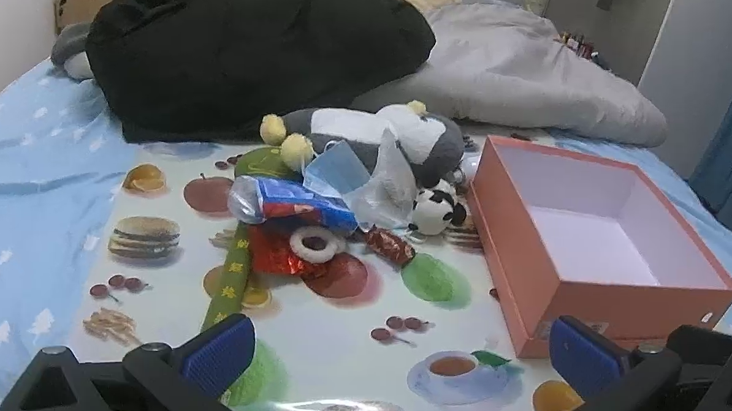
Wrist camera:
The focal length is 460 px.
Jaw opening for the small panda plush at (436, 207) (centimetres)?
7.2 centimetres

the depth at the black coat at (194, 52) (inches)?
27.0 inches

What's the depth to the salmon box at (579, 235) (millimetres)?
742 millimetres

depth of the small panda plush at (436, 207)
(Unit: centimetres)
62.7 centimetres

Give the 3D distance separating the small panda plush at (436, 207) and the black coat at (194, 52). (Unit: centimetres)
48.1 centimetres

